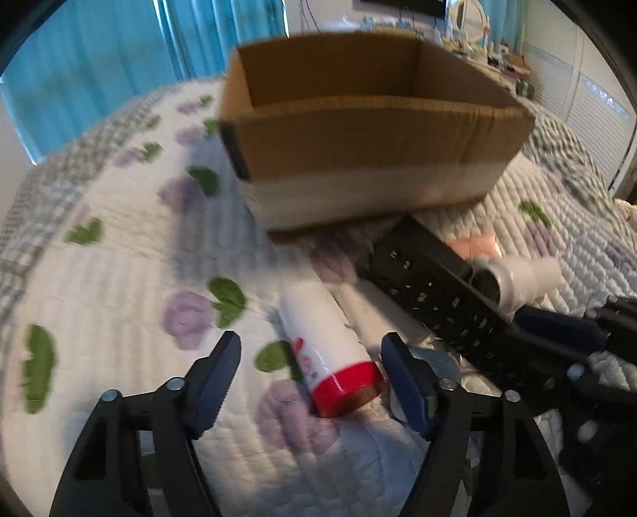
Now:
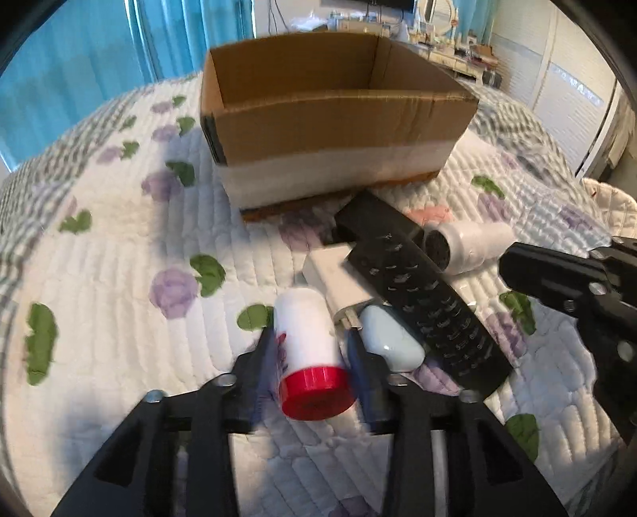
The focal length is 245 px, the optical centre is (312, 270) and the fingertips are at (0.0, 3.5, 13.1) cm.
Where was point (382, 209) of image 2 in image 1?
[426, 237]
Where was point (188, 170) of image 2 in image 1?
[212, 178]
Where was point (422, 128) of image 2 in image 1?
[474, 147]
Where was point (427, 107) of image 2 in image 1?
[483, 124]
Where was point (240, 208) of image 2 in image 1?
[266, 229]
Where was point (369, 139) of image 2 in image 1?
[413, 157]
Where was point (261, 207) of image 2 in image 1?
[290, 229]
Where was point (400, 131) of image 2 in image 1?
[449, 150]
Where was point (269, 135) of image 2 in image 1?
[302, 146]
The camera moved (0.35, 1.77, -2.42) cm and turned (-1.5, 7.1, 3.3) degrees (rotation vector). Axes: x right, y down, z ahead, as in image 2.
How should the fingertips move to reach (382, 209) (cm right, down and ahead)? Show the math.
Match in image 1: (426, 237)
Lens distortion: small
With the camera's turn undone = (426, 237) rotated by (1.5, -7.1, -3.3) degrees = (389, 227)
Parallax in y = 227 - 209 = 18 px
Pixels from centre = 227 - 270 = -43 px
Depth = (focal length × move down - pixels from centre × move ahead) / parallax = (245 × 1.77 - (-43) × (-2.42)) / 18 = (433.65 - 104.06) / 18 = 329.59 / 18 = 18.3 cm
Right of the camera ≈ 5.5 cm
Down from the camera ≈ -4.8 cm
From the fingertips = (right, down, depth) - fingertips = (5.5, -4.8, 18.3) - (0.0, 3.5, 13.1) = (5.5, -8.3, 5.2) cm
Would the fingertips close on that exact spot? no
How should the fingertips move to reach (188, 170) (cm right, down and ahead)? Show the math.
Match in image 1: (212, 178)
Lens distortion: too large to triangulate
Depth by eye ≈ 21.2 cm
Right of the camera ≈ -12.7 cm
Down from the camera ≈ -10.3 cm
From the fingertips = (right, down, depth) - fingertips = (-12.7, -10.3, 21.2) - (0.0, 3.5, 13.1) = (-12.7, -13.8, 8.1) cm
Would the fingertips close on that exact spot? no
